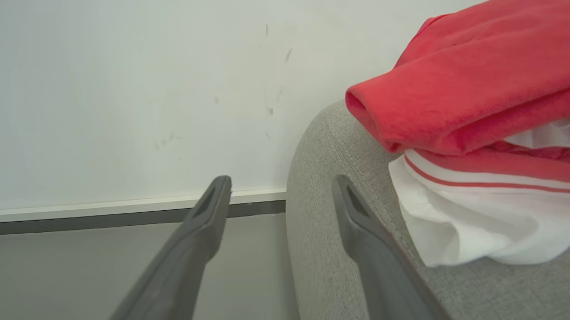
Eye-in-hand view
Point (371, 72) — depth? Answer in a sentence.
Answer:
It's about 415 mm away.
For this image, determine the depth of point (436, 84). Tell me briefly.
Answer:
Depth: 116 mm.
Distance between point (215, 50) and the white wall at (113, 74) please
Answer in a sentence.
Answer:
My estimate is 157 mm.
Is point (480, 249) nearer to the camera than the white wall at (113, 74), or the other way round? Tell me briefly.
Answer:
Point (480, 249), it seems.
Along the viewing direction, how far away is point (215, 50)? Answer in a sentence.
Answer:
It's about 379 mm away.
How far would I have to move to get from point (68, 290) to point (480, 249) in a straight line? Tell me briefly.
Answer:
Roughly 594 mm in a straight line.
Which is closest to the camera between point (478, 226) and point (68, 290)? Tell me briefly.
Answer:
Should be point (478, 226).
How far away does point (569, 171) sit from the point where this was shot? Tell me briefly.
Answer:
100 mm from the camera.
